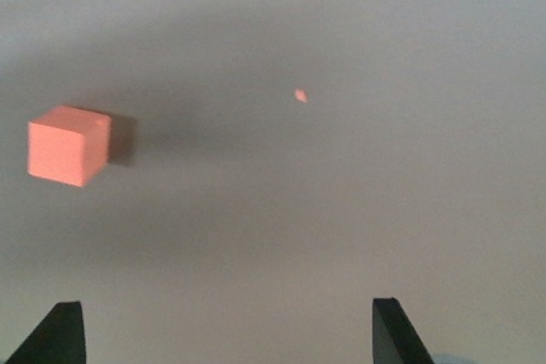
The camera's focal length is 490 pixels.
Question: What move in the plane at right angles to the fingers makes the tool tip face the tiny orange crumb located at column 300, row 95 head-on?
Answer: Right by 54 mm, up by 52 mm

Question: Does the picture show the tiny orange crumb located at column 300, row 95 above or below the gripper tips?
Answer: Above

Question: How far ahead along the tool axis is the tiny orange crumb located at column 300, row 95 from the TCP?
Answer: About 348 mm

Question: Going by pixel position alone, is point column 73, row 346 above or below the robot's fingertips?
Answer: Below

